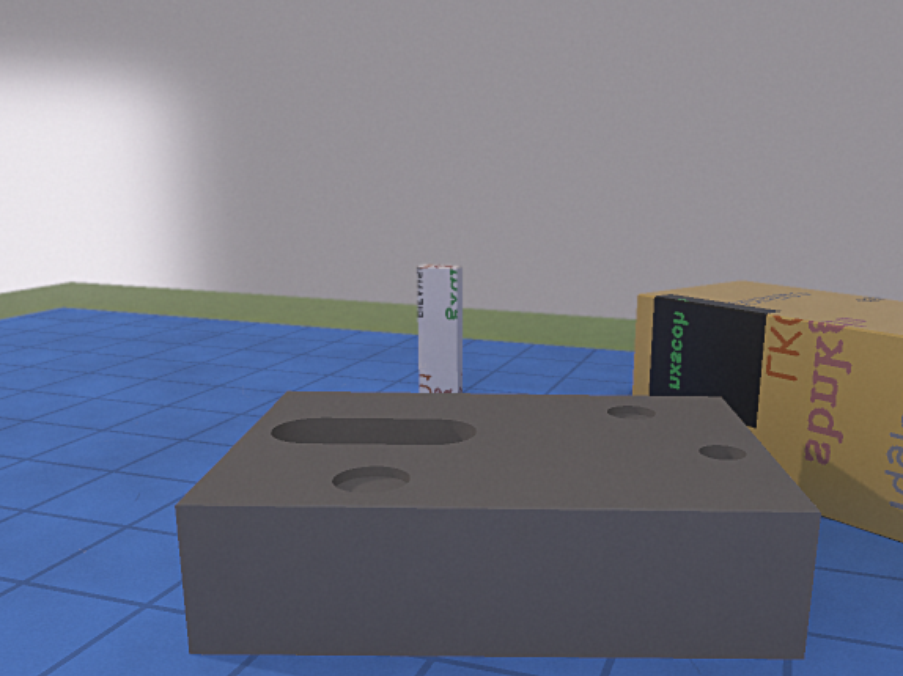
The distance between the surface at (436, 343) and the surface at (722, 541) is 28.7cm.
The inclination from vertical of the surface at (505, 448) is 90°.
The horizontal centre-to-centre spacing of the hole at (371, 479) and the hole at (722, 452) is 10.8cm.
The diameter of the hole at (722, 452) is 1.5cm.
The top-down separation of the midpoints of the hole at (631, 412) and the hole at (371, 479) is 10.8cm.
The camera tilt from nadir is 79°.
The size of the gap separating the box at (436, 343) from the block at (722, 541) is 15.3cm.
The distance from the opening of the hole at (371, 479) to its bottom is 0.3cm.
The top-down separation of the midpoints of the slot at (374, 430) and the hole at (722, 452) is 11.2cm.
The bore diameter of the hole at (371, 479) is 2.2cm.
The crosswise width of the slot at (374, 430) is 2.8cm.
